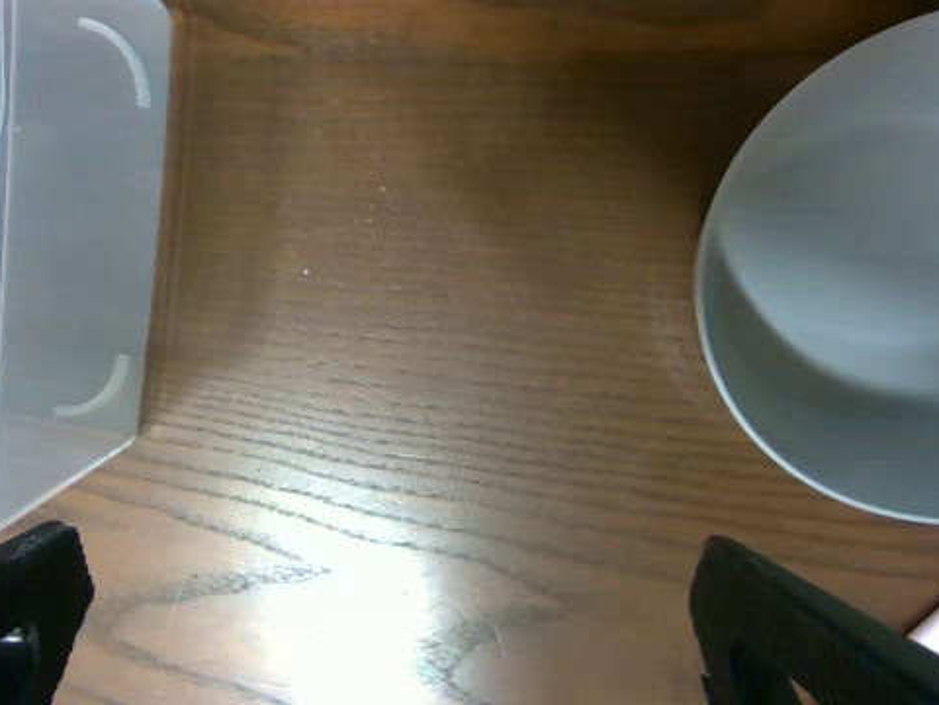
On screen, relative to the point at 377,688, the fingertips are higher.
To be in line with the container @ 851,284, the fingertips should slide 6 in to the right.
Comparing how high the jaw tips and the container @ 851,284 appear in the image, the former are lower.
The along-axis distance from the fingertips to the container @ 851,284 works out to 4 in.
